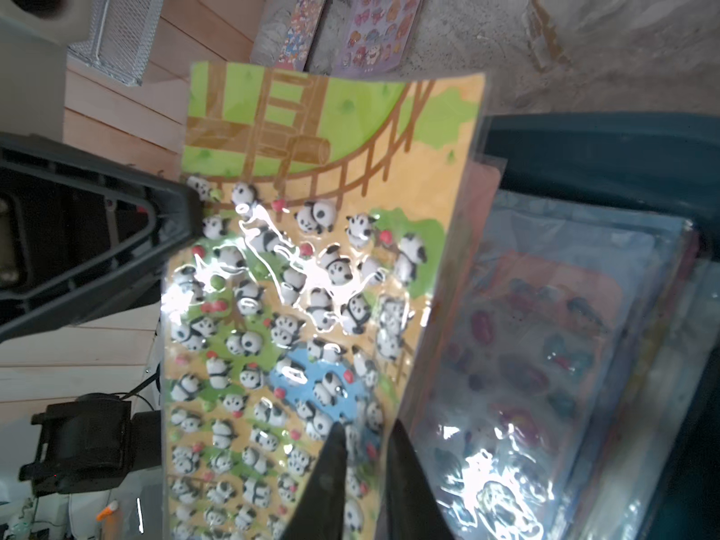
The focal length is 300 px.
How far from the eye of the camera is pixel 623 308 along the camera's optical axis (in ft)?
0.300

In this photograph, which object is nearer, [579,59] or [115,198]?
[115,198]

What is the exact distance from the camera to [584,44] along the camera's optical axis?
146mm

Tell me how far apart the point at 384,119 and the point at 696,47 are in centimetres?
14.1

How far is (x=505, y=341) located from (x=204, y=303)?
0.109 m

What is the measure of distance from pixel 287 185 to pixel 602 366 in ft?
0.368

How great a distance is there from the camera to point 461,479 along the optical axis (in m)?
0.115

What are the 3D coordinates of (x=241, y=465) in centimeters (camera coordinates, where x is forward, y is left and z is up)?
(11.5, 4.4, -6.8)

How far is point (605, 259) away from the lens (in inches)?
3.79

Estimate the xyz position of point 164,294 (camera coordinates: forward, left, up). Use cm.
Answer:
(10.8, 6.8, -0.8)

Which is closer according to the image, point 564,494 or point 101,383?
point 564,494

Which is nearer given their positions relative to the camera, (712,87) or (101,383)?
(712,87)

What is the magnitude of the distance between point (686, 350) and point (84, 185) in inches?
7.54

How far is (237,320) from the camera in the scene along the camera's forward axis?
104mm

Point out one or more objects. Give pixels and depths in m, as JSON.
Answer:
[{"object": "box", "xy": [655, 154], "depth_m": 0.081}]

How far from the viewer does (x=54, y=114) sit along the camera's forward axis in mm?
105

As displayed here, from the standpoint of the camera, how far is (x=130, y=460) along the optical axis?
0.347 meters

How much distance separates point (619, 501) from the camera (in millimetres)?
91
